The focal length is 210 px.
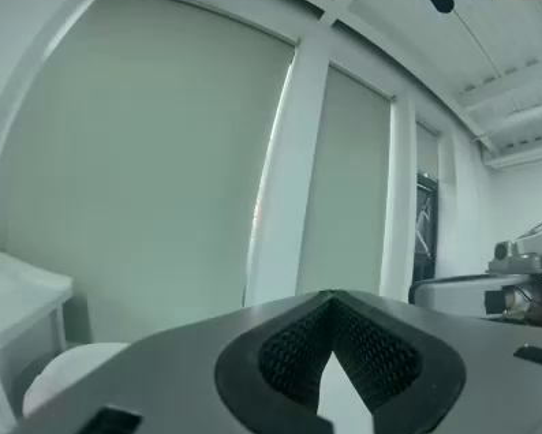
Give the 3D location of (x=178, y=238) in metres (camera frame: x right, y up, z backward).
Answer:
(-0.479, -0.112, -1.083)

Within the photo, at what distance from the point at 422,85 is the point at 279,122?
5.716ft

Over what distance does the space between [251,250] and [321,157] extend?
29.95 inches

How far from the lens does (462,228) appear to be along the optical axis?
1614 millimetres

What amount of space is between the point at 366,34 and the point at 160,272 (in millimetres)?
2136

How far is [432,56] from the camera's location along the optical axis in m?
1.21

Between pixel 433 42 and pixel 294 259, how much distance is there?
7.231 feet

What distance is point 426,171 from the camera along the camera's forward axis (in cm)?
179.8

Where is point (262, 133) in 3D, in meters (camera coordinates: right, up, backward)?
(-0.066, 0.518, -1.240)

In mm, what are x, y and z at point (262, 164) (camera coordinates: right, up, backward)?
(-56, 314, -1236)

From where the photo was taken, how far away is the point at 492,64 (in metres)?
0.93

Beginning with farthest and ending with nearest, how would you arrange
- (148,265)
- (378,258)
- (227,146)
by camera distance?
(378,258) > (227,146) > (148,265)

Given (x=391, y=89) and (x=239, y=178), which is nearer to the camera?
(x=239, y=178)

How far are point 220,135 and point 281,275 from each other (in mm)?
840

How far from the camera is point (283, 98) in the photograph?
1.24 m

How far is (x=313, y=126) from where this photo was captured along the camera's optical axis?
115.2 cm

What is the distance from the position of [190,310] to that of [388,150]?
6.165ft

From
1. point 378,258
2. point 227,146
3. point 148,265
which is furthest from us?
point 378,258

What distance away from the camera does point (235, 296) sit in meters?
1.16

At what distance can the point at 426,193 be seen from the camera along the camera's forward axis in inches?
75.74

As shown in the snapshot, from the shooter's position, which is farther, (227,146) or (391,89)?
(391,89)

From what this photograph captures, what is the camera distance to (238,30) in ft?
3.88

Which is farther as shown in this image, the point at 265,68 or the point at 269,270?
the point at 265,68
